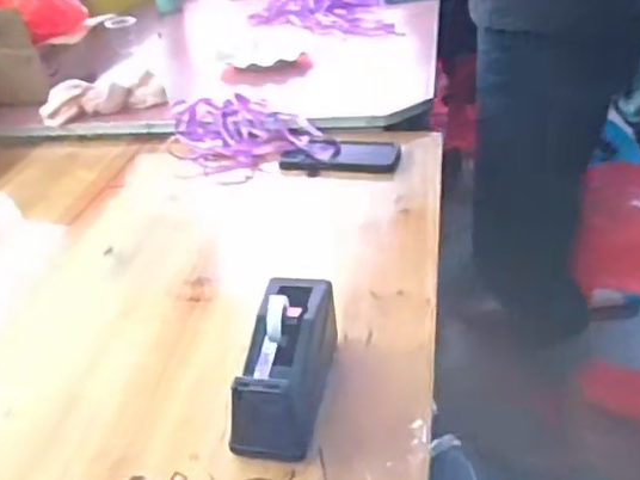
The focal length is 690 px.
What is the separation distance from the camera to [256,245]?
2.616 feet

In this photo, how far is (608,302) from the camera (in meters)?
1.666

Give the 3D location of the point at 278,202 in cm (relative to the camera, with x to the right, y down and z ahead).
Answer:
(-5.3, -4.8, 88.6)

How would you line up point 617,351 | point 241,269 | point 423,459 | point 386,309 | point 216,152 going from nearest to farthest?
1. point 423,459
2. point 386,309
3. point 241,269
4. point 216,152
5. point 617,351

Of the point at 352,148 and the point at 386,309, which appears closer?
the point at 386,309

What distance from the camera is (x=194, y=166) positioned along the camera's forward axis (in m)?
1.015

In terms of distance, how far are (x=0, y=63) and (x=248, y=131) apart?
48.4 cm

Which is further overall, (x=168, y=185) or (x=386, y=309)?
(x=168, y=185)

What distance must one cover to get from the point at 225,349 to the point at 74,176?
507 millimetres

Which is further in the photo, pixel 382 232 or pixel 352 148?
pixel 352 148

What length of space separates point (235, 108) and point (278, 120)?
8.0cm

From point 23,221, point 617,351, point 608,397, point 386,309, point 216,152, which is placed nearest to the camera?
point 386,309

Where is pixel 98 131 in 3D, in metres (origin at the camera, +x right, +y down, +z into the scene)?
(-0.365, -0.178, 1.120)

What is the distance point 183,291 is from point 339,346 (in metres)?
0.194

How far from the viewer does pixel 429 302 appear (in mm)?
680

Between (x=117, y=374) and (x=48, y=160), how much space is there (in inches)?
21.93

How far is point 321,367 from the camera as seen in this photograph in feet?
1.869

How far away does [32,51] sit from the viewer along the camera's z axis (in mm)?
1157

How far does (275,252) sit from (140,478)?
12.83 inches

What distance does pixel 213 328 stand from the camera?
0.668 metres

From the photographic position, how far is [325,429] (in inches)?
21.71

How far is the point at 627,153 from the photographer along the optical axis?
5.201 ft

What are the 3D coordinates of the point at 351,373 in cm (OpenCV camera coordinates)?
(2.7, 11.6, 60.0)
